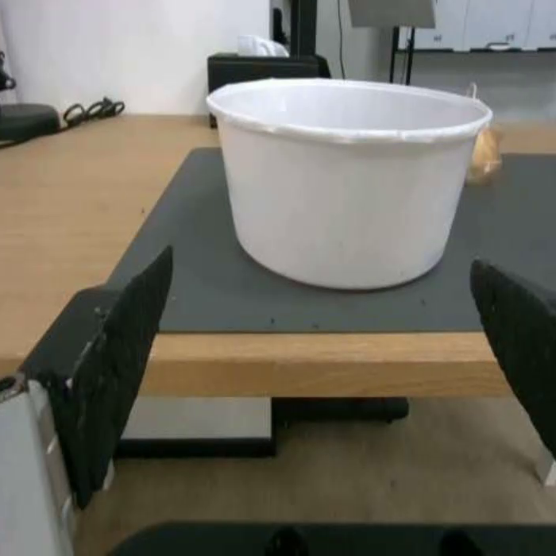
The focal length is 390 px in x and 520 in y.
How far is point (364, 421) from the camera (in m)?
1.29
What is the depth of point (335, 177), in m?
0.24
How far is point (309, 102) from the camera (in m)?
0.42
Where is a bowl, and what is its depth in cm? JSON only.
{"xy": [348, 178], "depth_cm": 24.5}
